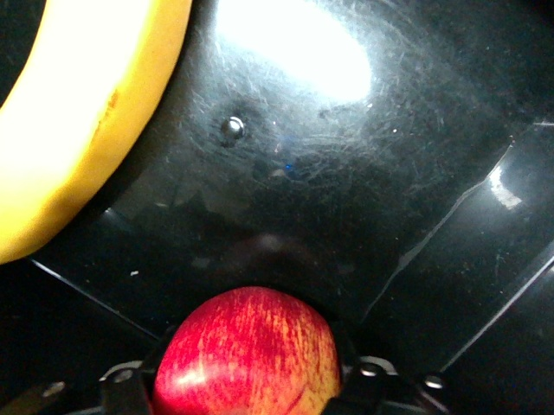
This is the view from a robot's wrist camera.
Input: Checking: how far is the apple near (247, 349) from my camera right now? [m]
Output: About 0.110 meters.
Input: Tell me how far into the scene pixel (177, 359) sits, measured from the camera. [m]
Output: About 0.111 meters.
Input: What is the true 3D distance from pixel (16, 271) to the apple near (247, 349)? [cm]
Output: About 12.5 centimeters.
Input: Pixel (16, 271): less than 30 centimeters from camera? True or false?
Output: True.
